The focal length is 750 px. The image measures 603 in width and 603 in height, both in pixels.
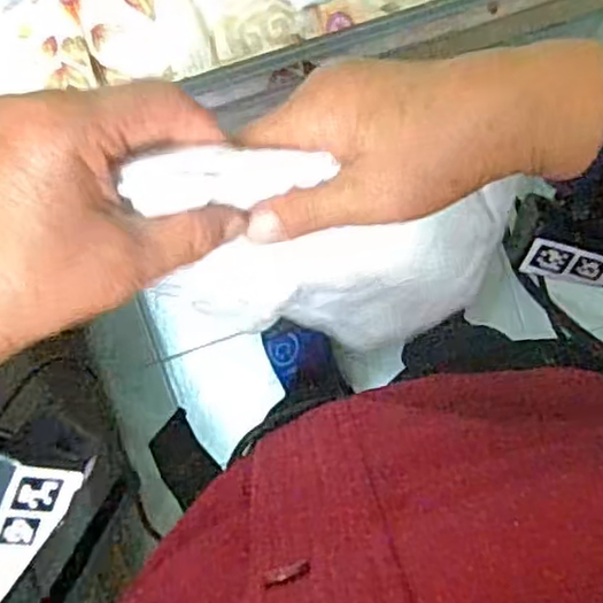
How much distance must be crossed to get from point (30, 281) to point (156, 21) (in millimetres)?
446

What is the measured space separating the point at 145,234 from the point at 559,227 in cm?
17.0

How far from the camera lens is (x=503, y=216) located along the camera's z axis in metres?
0.339

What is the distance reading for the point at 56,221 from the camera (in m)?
0.244

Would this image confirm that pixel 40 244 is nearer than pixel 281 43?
Yes

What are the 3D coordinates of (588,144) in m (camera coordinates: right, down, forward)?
(0.101, -0.055, 0.255)

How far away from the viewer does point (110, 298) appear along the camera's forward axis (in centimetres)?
26.2

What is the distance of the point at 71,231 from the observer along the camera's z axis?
0.810 feet

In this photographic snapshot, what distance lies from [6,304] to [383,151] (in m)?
0.137

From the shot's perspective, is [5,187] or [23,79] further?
[23,79]

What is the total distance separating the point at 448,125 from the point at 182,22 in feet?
1.410

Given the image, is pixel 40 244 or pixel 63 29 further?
pixel 63 29

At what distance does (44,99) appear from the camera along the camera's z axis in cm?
24.7

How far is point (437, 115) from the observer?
26.5 cm

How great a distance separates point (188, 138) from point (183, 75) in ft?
1.262

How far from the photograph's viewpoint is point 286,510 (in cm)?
28.8

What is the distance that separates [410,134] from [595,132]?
0.065 m

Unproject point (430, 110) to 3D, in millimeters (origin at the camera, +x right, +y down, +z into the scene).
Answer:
(47, -69, 265)

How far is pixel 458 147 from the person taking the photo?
0.267 meters

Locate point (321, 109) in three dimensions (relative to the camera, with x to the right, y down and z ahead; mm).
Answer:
(8, -74, 285)

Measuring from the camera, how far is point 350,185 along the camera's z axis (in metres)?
0.284
